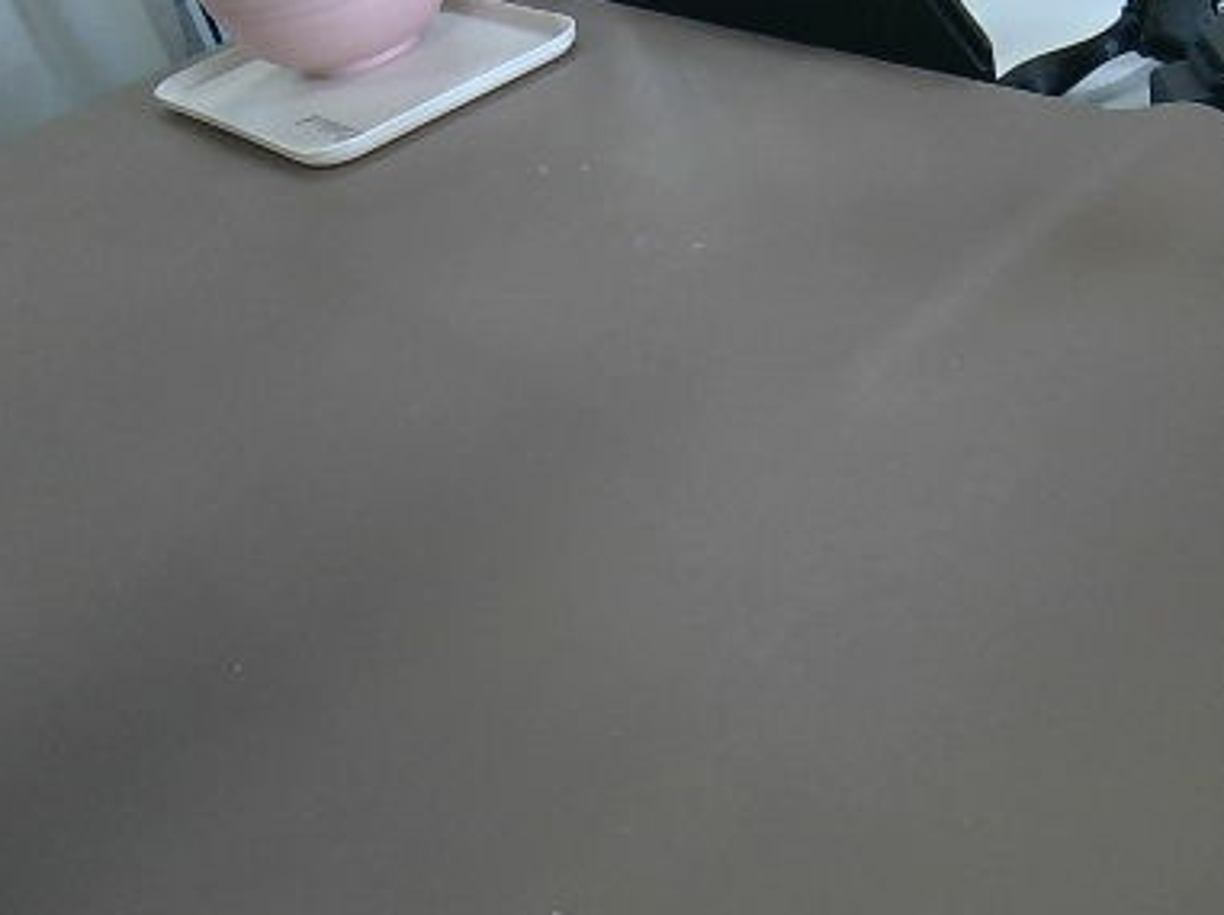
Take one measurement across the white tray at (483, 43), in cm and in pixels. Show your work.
Actual span: about 26.5 cm
Edge pixels: (208, 123), (574, 35)
Apparent span = sqrt((574 - 208)^2 + (123 - 35)^2) = 376 px
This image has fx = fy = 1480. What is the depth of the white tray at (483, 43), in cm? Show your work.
Distance from the camera = focal length * actual span / apparent span = 1480 * 26.5 / 376 = 104.3 cm
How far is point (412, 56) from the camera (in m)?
1.070
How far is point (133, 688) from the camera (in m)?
0.554
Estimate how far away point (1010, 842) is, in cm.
40.7
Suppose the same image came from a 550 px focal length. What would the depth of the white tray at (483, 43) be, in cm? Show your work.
Distance from the camera = focal length * actual span / apparent span = 550 * 26.5 / 376 = 38.8 cm
